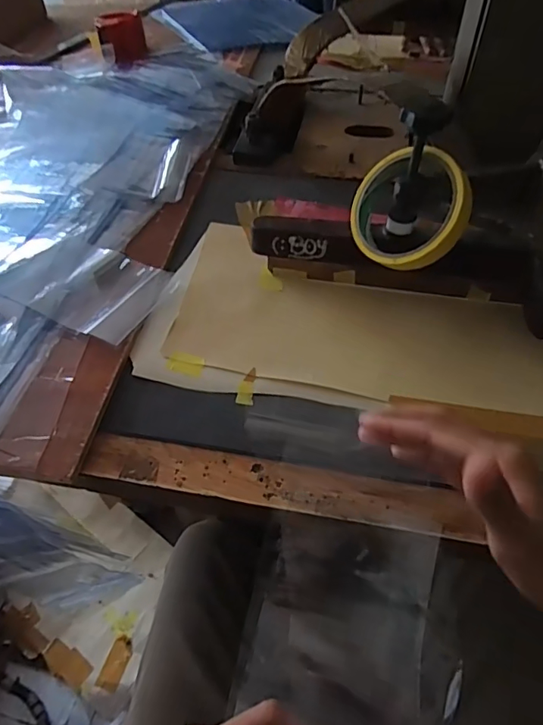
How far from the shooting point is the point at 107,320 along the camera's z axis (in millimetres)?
420

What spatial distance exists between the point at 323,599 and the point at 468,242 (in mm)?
303

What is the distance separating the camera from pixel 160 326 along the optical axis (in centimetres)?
42.4

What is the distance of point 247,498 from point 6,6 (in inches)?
44.38

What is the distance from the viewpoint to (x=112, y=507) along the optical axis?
1.212 m

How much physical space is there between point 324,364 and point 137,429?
161 millimetres

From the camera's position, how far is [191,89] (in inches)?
28.47

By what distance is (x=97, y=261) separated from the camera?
0.468 metres

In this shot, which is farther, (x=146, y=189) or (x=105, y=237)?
(x=146, y=189)

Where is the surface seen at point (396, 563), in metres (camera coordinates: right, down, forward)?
(0.079, 0.128, 0.311)

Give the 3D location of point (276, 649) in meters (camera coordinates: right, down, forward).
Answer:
(0.003, 0.171, 0.292)

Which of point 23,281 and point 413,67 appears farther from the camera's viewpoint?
point 413,67

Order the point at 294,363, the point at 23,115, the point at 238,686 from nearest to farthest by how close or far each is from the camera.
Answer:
1. the point at 238,686
2. the point at 294,363
3. the point at 23,115

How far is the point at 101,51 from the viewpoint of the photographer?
827 mm

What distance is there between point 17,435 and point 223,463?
148mm

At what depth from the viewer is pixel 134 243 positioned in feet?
1.645

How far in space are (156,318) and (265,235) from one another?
0.122 metres

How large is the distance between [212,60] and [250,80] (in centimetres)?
7.5

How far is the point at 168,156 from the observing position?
58.4 cm

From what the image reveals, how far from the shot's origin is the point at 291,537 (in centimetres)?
32.0

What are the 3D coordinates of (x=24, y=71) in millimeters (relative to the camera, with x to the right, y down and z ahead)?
(-332, -391, 650)

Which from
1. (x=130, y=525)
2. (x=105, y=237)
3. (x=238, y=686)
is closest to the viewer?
(x=238, y=686)

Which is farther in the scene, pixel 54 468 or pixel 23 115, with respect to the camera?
pixel 23 115
